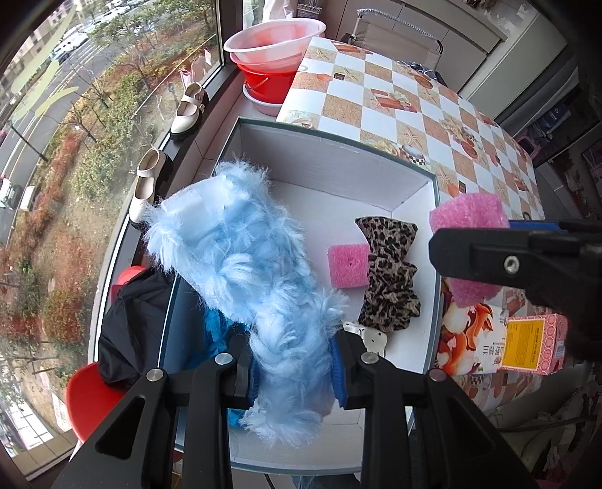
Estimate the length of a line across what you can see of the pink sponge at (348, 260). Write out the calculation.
Physical size ≈ 4.5 cm
Edge pixels: (348, 244), (350, 287)
Apparent size = sqrt((350 - 348)^2 + (287 - 244)^2) = 43 px
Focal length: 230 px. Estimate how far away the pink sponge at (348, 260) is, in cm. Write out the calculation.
Depth = focal length * physical size / apparent size = 230 * 4.5 / 43 = 24.1 cm
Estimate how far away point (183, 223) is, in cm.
7.9
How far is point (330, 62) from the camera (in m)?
0.35
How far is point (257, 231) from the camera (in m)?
0.09
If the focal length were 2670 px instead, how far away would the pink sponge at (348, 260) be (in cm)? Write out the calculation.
Depth = focal length * physical size / apparent size = 2670 * 4.5 / 43 = 279.4 cm
